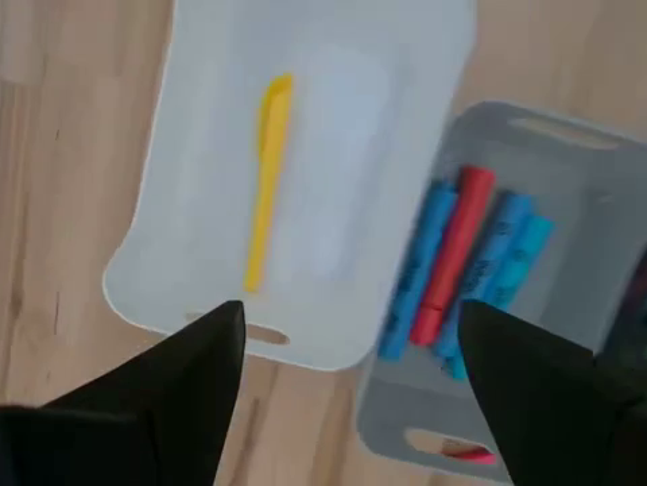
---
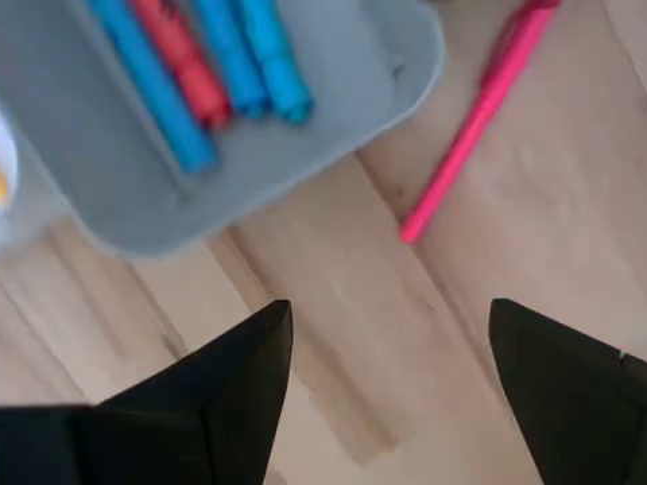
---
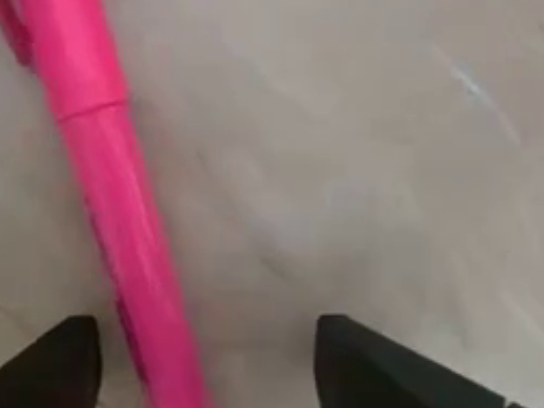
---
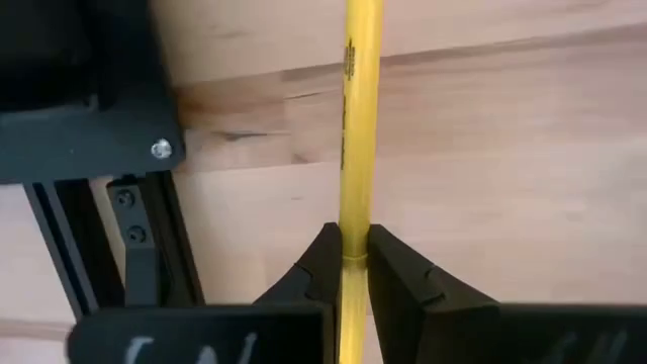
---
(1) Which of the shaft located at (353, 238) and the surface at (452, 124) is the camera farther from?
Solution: The surface at (452, 124) is further away.
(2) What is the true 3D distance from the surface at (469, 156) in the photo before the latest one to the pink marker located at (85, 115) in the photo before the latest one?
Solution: Estimated: 2.4 inches.
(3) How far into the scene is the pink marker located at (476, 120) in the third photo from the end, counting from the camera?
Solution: I'd estimate 8.1 inches.
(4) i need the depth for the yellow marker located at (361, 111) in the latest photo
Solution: Around 3.4 inches.
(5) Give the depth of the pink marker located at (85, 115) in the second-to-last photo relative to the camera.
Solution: About 3.6 inches.
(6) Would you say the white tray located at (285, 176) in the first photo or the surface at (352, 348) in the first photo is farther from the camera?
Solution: The white tray located at (285, 176) in the first photo is the farther one.
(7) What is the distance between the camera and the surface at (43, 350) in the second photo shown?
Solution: It's 10.1 inches away.
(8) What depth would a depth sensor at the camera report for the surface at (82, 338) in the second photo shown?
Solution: Maybe 10.0 inches.
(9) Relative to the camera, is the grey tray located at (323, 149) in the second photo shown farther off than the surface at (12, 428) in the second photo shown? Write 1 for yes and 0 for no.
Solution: 1
